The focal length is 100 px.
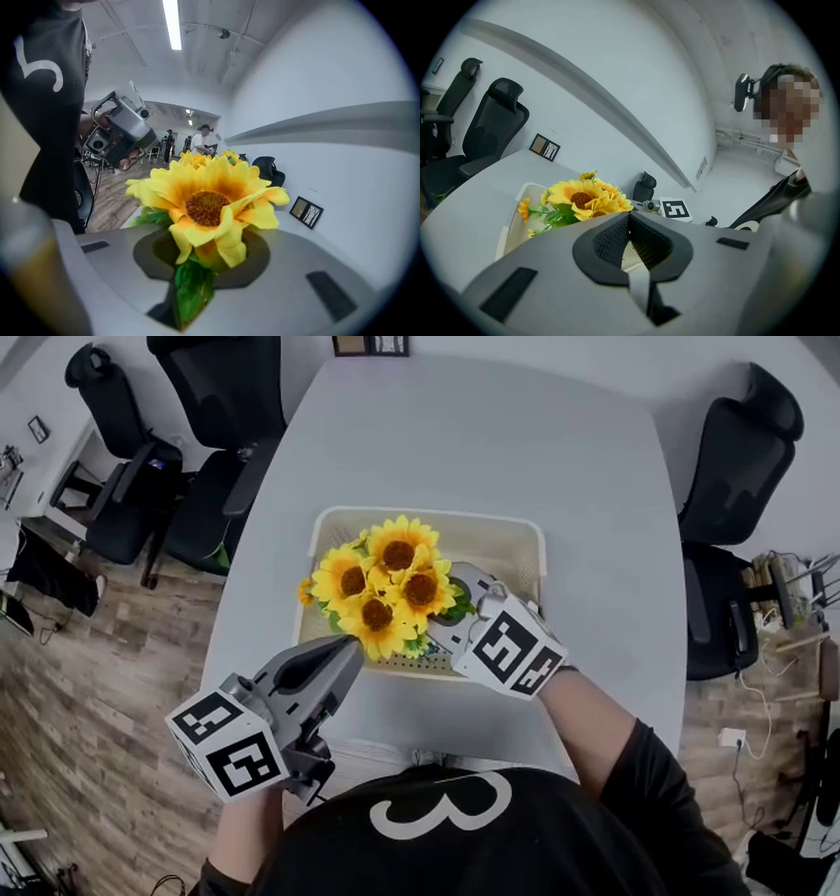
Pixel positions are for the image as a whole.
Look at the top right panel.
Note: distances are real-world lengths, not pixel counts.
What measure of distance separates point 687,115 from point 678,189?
148.9cm

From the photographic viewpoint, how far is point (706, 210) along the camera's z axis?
203.7 cm

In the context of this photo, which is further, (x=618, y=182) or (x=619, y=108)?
(x=618, y=182)

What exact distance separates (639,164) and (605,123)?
0.622 meters

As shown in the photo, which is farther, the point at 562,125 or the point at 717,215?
the point at 717,215

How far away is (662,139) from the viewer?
109.4 cm

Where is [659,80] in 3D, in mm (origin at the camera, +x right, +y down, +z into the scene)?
(317, -916, 831)

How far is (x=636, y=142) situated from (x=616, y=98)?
0.521 m

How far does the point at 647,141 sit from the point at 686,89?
3.269 ft

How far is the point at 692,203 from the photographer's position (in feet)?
7.829

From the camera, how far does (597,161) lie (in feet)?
3.083

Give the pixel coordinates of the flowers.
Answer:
(581, 197)

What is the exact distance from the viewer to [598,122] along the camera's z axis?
0.819 metres

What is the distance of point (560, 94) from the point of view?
58.1 centimetres

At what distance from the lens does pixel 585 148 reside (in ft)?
2.761

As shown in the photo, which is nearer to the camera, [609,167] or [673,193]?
[609,167]

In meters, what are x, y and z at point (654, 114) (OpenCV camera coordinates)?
(0.253, -0.528, 0.933)

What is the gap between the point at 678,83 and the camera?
97.4cm
